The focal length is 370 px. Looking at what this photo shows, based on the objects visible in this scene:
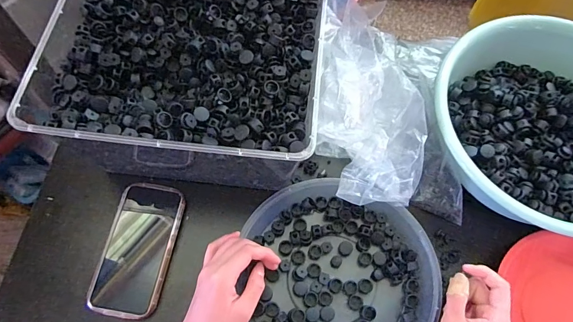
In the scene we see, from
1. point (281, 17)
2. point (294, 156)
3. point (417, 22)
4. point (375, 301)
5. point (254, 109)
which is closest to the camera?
point (294, 156)

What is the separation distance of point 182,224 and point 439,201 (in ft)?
1.092

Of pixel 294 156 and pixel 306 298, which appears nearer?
pixel 294 156

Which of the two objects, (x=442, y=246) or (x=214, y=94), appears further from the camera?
(x=442, y=246)

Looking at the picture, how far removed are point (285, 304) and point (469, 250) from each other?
255mm

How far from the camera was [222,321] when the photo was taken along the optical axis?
14.39 inches

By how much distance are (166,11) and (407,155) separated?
341mm

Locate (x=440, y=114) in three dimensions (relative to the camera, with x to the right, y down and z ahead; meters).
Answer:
(0.184, -0.055, 0.447)

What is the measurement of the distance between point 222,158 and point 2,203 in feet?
3.137

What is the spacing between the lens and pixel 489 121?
465 mm

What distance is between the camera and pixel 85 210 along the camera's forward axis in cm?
47.4

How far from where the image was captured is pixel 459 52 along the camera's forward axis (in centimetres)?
48.3

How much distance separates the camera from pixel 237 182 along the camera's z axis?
472 millimetres

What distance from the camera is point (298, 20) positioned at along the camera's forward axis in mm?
479

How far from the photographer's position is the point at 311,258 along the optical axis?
1.484 ft

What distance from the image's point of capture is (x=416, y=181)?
43.2cm

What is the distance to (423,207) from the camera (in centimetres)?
48.2

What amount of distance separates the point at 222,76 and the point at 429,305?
35.3 centimetres

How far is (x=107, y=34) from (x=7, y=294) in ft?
1.075

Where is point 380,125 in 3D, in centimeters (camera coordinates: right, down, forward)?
(10.2, -3.8, 40.6)

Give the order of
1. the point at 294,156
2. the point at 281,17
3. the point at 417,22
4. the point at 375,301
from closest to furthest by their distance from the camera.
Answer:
the point at 294,156 → the point at 375,301 → the point at 281,17 → the point at 417,22

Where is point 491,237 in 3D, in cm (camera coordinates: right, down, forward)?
(26.7, 10.0, 47.2)

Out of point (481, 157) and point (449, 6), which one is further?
point (449, 6)
